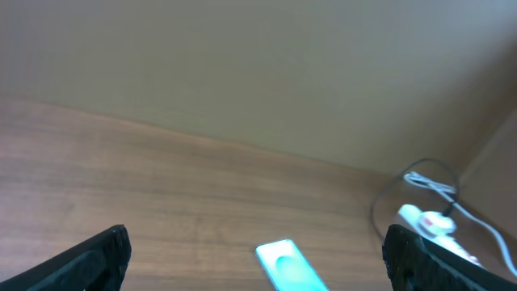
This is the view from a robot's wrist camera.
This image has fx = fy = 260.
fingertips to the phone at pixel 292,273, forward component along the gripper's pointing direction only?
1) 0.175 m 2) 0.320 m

1)

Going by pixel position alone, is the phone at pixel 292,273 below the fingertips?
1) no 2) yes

2)

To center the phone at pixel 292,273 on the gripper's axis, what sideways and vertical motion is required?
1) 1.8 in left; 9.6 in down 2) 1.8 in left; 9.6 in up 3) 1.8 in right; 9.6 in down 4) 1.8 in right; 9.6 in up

3)

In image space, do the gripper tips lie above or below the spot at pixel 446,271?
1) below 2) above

2)

